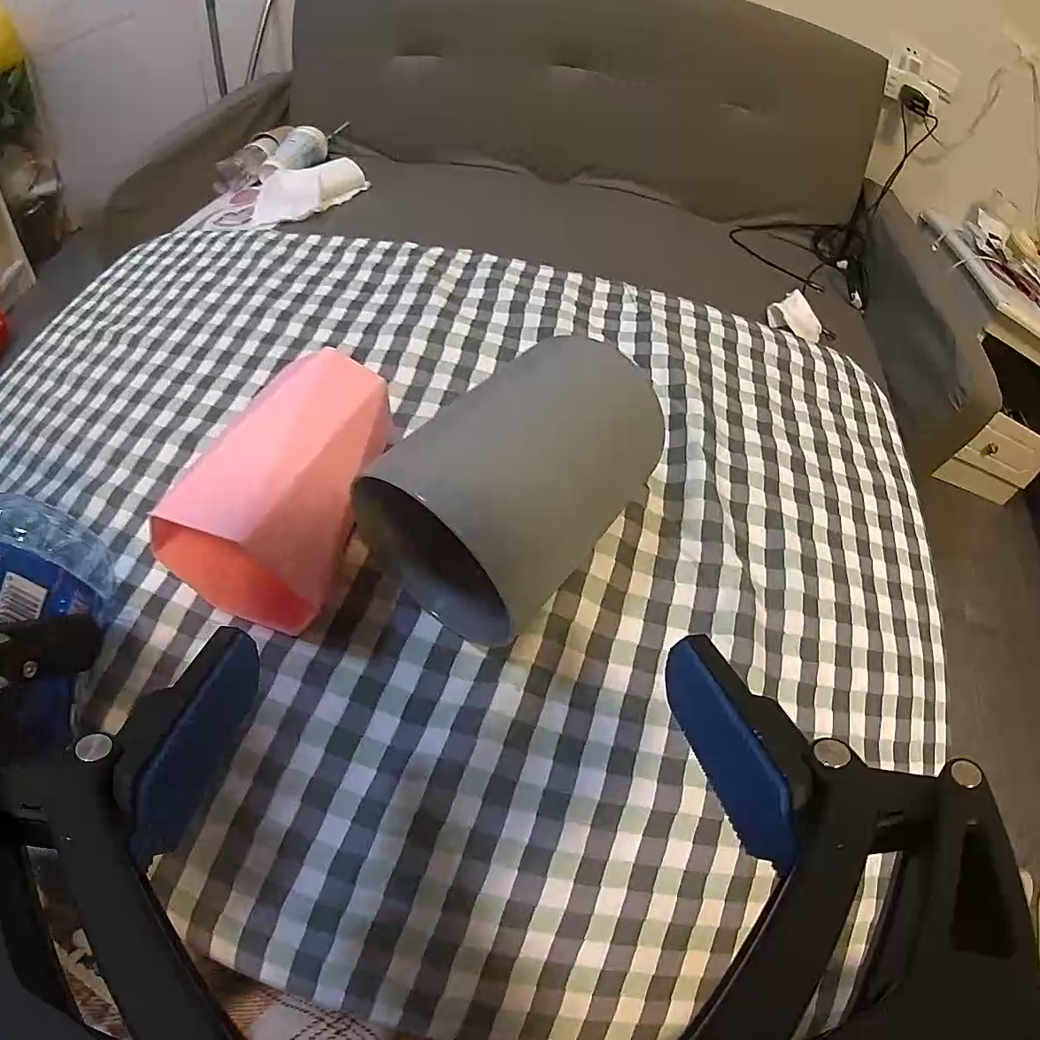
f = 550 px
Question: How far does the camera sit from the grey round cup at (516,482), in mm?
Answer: 150

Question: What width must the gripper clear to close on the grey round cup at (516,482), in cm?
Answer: 6.5

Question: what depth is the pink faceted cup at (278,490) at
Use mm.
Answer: 156

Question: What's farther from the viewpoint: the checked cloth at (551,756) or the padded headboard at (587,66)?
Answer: padded headboard

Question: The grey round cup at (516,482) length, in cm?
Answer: 11.5

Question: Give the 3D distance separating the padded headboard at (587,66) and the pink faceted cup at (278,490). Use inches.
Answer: 38.4

